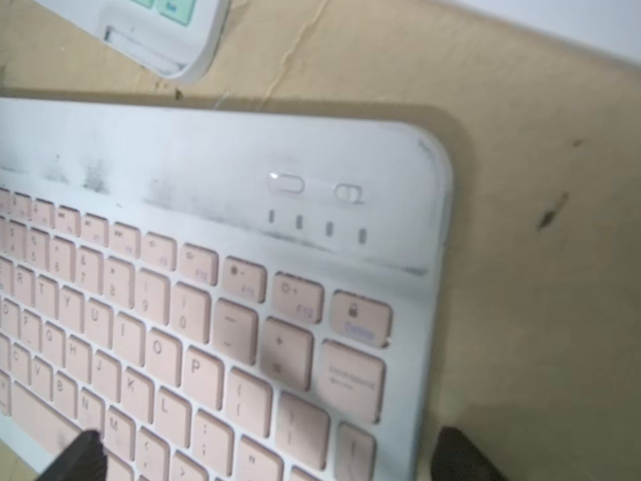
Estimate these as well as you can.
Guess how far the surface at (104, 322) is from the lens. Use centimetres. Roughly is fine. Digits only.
16

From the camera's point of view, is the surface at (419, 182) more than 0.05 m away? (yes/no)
Yes

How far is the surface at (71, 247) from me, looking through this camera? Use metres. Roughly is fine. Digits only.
0.16

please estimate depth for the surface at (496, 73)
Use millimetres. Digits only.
89

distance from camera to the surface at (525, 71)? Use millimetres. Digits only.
87

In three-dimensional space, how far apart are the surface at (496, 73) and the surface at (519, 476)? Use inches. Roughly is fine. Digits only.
3

